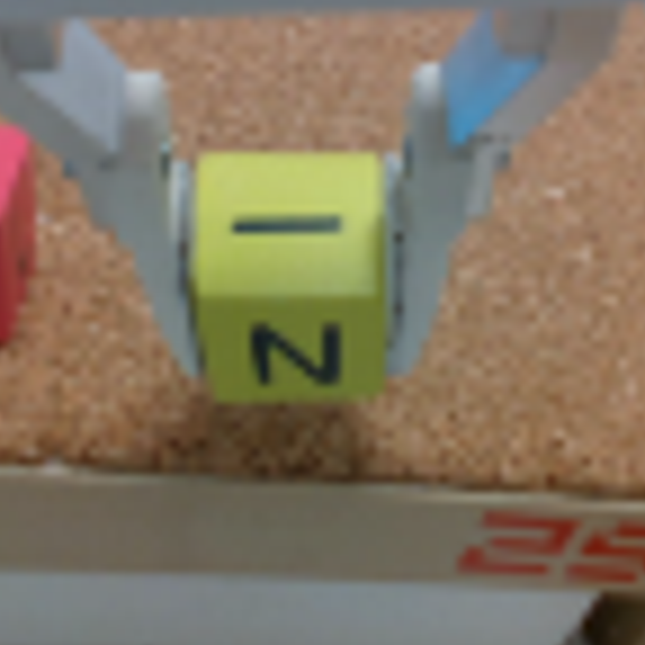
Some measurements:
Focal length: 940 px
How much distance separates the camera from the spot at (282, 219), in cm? Depth: 19.4 cm.
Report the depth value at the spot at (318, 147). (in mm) Approximately 295 mm.
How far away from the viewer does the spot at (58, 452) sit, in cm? About 19.7 cm from the camera.
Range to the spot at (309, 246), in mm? About 192 mm from the camera.
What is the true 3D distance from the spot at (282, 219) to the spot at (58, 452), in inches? Roughly 2.6 in.
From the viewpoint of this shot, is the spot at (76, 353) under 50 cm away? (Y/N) Y
